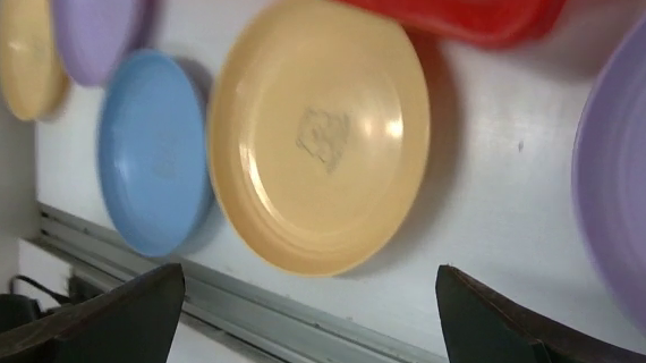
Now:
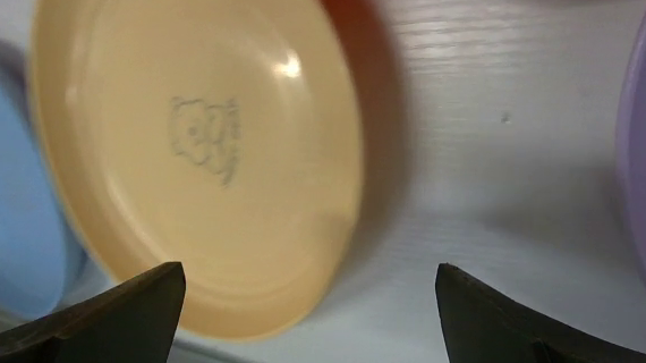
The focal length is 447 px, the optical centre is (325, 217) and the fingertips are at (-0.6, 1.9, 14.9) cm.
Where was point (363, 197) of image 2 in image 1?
[418, 196]
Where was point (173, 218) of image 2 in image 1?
[283, 189]
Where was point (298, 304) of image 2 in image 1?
[354, 259]
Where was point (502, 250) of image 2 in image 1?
[502, 245]
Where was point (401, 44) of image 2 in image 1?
[464, 95]
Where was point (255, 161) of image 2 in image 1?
[353, 159]
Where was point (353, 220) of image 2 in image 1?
[406, 211]
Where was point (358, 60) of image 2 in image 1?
[436, 104]
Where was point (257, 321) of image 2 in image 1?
[327, 265]
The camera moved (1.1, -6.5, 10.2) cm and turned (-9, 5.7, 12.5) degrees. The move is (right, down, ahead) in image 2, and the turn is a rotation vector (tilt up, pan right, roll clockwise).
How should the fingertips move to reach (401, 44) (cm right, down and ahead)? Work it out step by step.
Match in image 1: (464, 95)
Lens distortion: too large to triangulate
Depth ~ 16.2 cm
Right of the camera = (x - centre x) * depth / focal length = (401 - 325) * 16.2 / 447 = 2.8 cm
Down from the camera = (y - centre y) * depth / focal length = (44 - 217) * 16.2 / 447 = -6.3 cm
Offset = (right, down, depth) - fingertips = (2.8, -6.3, 16.2) - (-0.6, 1.9, 14.9) = (3.4, -8.2, 1.3) cm
Is that point where the fingertips would close? no
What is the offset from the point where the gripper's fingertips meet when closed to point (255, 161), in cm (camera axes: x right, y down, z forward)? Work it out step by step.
Match in image 1: (353, 159)
Lens distortion: small
Without the rotation = (353, 159) rotated by (9, -5.7, -12.5) degrees = (287, 86)
Disparity in y = 86 - 161 = -75 px
Pixels from centre = 86 - 217 = -131 px
Depth = (focal length * move down - pixels from centre * move ahead) / disparity = (447 * (-6.5) - (-131) * 10.2) / (-75) = (-2905.5 - (-1336.2)) / (-75) = -1569.3 / (-75) = 20.9 cm
Right of the camera = (x - centre x) * depth / focal length = (255 - 325) * 20.9 / 447 = -3.3 cm
Down from the camera = (y - centre y) * depth / focal length = (161 - 217) * 20.9 / 447 = -2.6 cm
Offset = (right, down, depth) - fingertips = (-3.3, -2.6, 20.9) - (-0.6, 1.9, 14.9) = (-2.7, -4.5, 6.0) cm
Is that point where the fingertips would close? no
